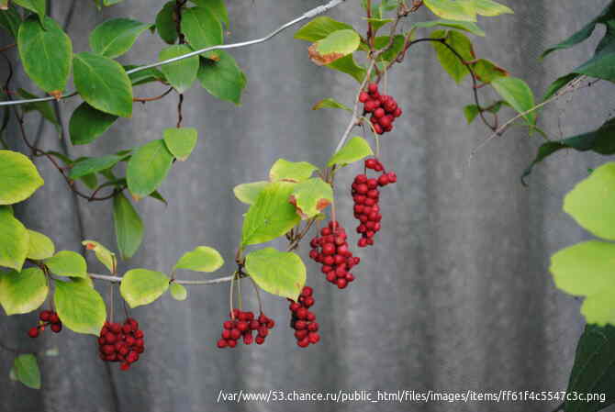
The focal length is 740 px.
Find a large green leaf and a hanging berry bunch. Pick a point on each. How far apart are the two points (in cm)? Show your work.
Large green leaf: pixel (45, 54), depth ≈ 65.8 cm
Hanging berry bunch: pixel (369, 200), depth ≈ 64.8 cm
Offset in the image plane ≈ 31.3 cm
Depth offset = 65.8 - 64.8 = 1.0 cm
Total distance = √(offset in the image plane² + depth offset²) = √(31.3² + 1.0²) = 31.3 cm
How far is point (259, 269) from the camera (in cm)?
61.6
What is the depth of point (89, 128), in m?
0.73
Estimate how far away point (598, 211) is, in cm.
38.1
